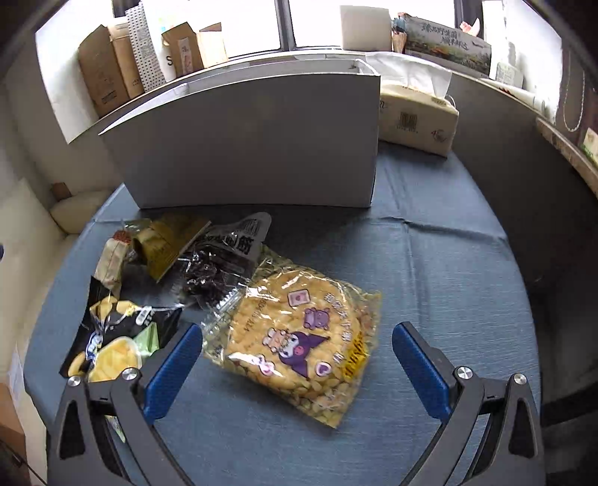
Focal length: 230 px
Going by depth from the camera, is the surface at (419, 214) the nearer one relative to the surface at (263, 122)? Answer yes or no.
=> no
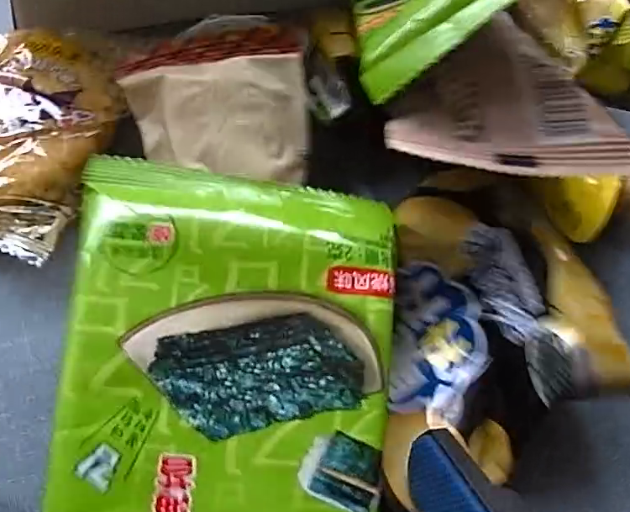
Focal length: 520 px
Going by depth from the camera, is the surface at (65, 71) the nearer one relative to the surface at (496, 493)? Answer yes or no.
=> no
